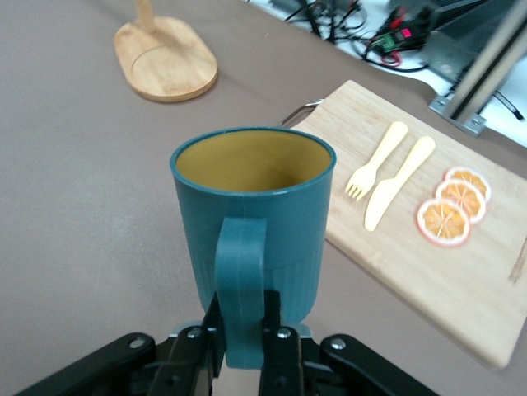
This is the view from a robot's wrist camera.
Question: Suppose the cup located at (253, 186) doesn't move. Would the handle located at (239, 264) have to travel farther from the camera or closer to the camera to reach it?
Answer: Farther.

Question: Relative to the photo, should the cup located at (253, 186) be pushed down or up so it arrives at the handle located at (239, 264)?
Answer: Down.

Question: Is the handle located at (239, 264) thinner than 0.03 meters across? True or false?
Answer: True.

